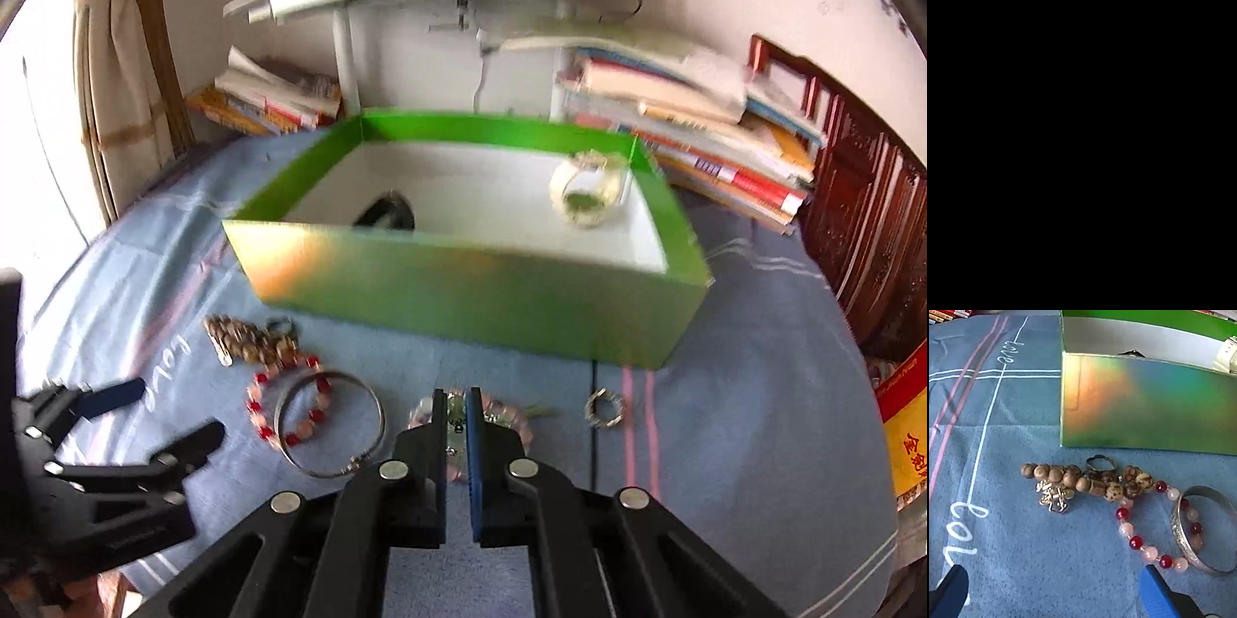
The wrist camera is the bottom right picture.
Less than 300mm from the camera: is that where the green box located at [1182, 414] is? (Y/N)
Y
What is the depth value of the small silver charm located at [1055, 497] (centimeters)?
about 15.0cm
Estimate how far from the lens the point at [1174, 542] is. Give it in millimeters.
about 148mm
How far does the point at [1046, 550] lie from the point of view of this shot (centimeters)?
about 13.7cm
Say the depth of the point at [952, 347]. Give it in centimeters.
about 31.2cm
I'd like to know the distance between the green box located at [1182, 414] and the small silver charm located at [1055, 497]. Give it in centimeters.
about 10.1cm
